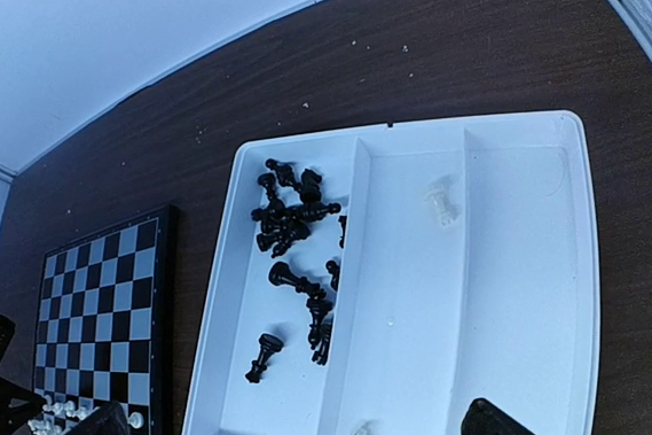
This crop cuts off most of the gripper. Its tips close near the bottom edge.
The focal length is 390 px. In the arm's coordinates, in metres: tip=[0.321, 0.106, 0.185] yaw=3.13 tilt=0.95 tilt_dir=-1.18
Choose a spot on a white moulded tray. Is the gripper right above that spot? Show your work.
White moulded tray: pixel (474, 308)
Spot straight below the gripper: (423, 399)
Gap right in the picture: about 0.040 m
Gap up in the picture: about 0.056 m
Picture right, in the arm's axes = (cos(yaw), sin(yaw)) = (cos(3.13), sin(3.13)) = (-1.000, 0.012)
Picture up, in the arm's axes = (-sin(yaw), cos(yaw)) = (-0.012, -1.000)
Move = gap right * picture right + gap up * picture up = 0.040 * (-1.000, 0.012) + 0.056 * (-0.012, -1.000) = (-0.041, -0.056) m
Goal = tip + move = (0.321, 0.106) + (-0.041, -0.056) = (0.280, 0.050) m
Length of the move = sqrt((-0.041)^2 + (-0.056)^2) = 0.069 m
Lined up (within 0.02 m)? 0.069 >= 0.02, so no
